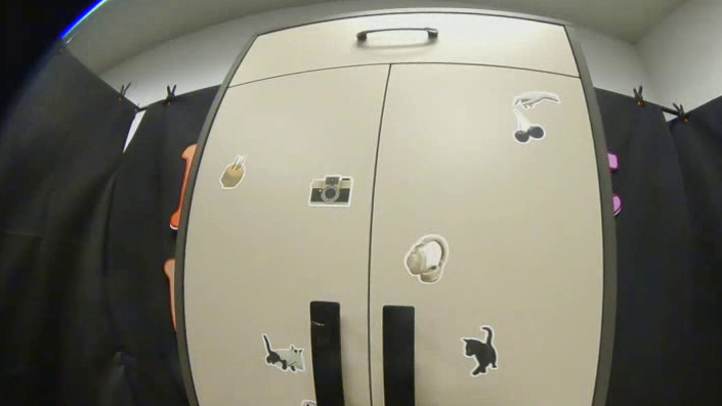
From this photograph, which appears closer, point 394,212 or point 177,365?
point 394,212

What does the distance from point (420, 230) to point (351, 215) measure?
0.084 metres

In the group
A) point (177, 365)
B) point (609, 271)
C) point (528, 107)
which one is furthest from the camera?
point (177, 365)

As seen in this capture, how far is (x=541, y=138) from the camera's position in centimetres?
35.3

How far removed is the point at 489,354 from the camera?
0.964ft

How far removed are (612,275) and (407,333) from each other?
244 millimetres

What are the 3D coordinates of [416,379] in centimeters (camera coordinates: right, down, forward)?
(5.2, 21.8, 30.6)

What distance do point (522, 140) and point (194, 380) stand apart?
0.567 metres

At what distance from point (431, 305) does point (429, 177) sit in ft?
0.539

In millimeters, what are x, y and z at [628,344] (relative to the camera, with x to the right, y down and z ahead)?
(723, 418, 596)

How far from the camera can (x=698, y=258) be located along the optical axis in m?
0.596

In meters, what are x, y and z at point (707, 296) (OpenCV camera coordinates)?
(1.007, 0.253, 0.523)

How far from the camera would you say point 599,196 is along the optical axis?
312 millimetres

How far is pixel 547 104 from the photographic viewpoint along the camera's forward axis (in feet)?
1.202

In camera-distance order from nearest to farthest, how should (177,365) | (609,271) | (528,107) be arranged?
1. (609,271)
2. (528,107)
3. (177,365)

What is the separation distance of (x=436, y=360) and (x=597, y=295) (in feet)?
0.666

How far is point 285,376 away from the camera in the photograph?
1.115ft

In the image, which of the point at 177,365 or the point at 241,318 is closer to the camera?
the point at 241,318

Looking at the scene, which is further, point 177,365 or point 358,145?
point 177,365

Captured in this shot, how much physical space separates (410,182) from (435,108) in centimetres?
11.9

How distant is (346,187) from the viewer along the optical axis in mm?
397

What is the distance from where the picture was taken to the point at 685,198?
0.692 metres

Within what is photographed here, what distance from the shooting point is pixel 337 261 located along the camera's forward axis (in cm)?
37.2
